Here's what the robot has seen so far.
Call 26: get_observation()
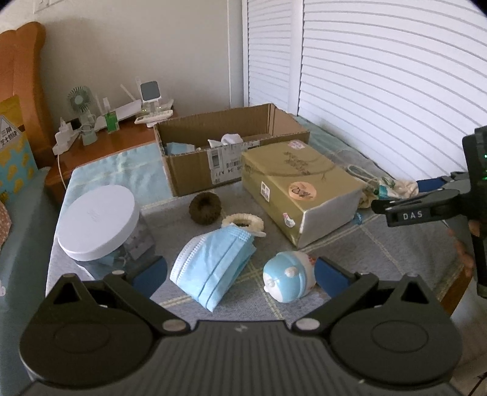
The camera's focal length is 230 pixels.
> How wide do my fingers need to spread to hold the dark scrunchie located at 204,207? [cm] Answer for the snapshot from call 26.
4.1 centimetres
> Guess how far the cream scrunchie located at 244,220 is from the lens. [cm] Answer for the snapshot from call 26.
27.0 centimetres
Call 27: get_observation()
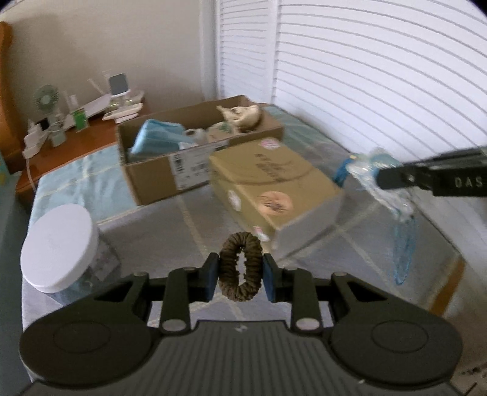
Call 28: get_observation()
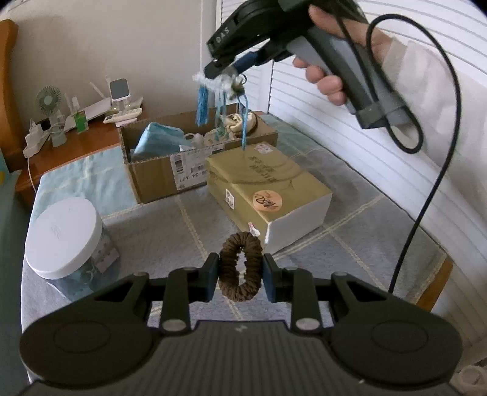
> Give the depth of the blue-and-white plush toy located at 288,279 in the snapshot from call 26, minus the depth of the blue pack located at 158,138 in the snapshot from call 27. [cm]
-8.6 centimetres
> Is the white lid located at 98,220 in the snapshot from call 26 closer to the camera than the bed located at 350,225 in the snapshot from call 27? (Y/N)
Y
